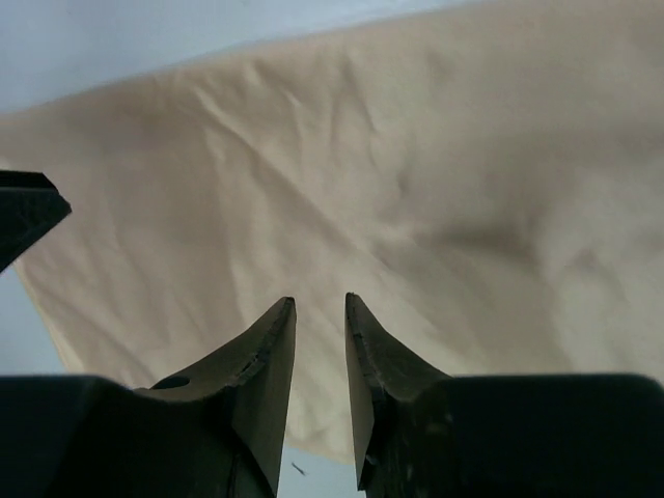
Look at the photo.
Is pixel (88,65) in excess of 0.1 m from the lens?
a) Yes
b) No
a)
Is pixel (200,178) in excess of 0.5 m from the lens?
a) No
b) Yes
a)
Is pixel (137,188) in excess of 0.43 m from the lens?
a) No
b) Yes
a)
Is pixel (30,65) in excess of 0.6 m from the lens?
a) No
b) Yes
a)
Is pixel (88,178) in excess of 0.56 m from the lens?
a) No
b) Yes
a)
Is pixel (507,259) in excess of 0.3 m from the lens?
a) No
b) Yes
a)
